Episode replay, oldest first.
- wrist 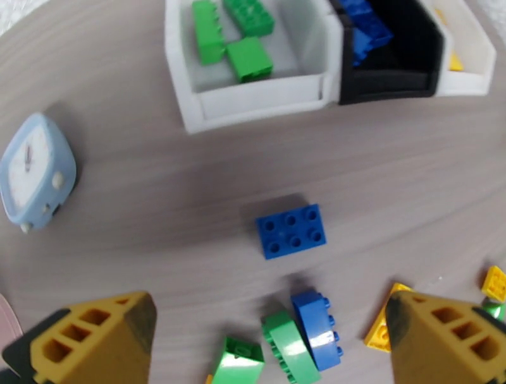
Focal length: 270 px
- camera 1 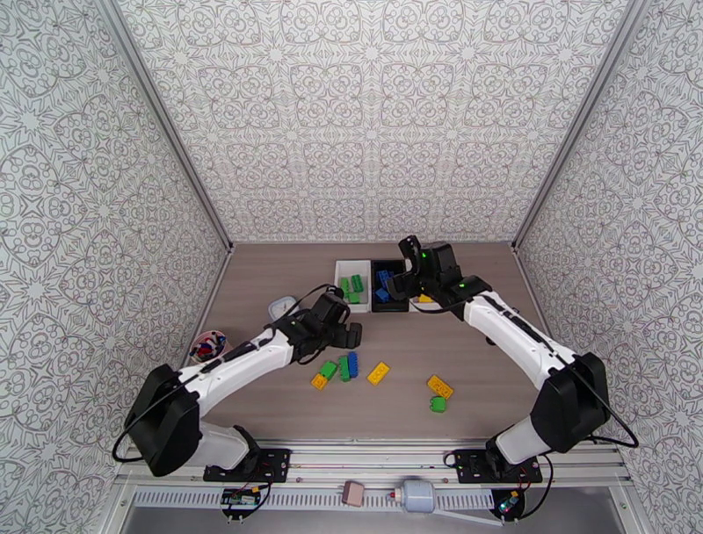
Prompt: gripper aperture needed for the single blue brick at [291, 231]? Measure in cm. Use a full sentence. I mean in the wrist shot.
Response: To fit around the single blue brick at [291, 231], the fingers should spread 3.1 cm.

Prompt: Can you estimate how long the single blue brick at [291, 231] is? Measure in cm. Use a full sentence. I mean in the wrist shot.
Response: A ruler laid along the single blue brick at [291, 231] would read about 4.8 cm.

